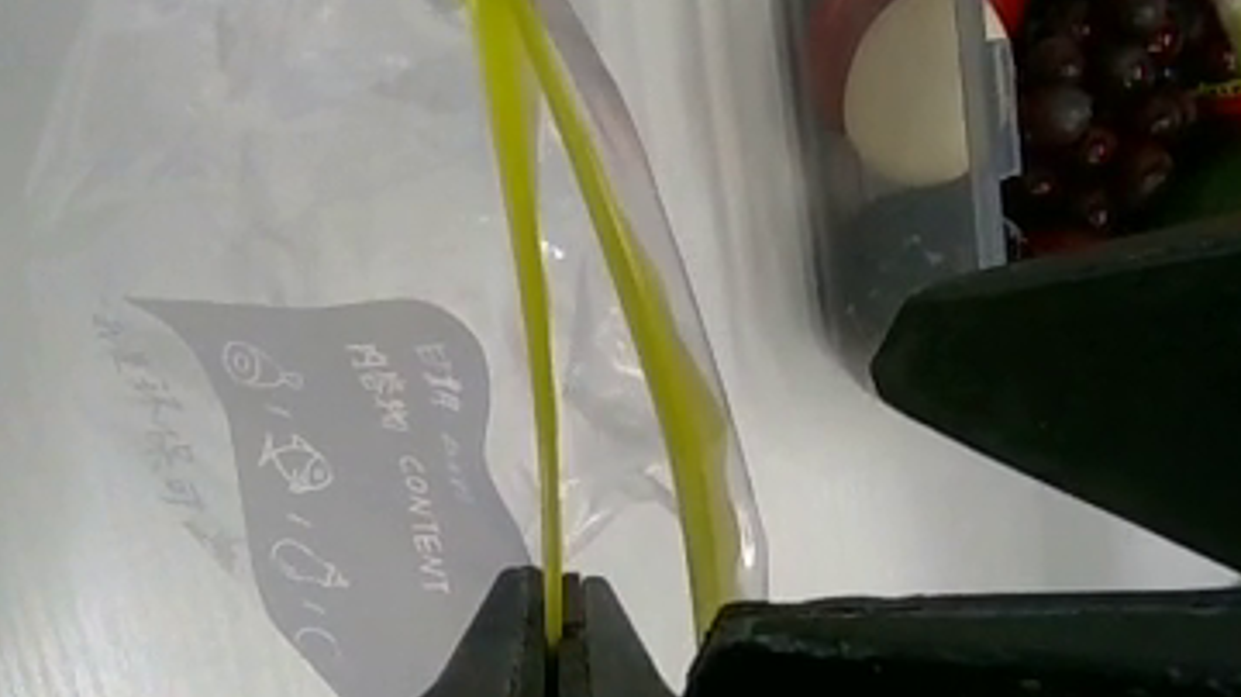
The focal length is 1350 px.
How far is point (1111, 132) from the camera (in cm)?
43.8
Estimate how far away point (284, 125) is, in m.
0.314
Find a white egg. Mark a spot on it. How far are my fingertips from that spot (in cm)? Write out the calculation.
Where the fingertips would meet: at (563, 612), depth ~ 14.9 cm
White egg: at (901, 94), depth ~ 37.5 cm
Forward = object depth - fingertip depth = 37.5 - 14.9 = 22.6 cm
Right of the fingertips ~ 9.1 cm
Down from the fingertips ~ -11.5 cm
Distance = sqrt(forward**2 + right**2 + down**2) = sqrt(22.6**2 + 9.1**2 + (-11.5)**2) = 26.9 cm
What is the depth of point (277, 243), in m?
0.315
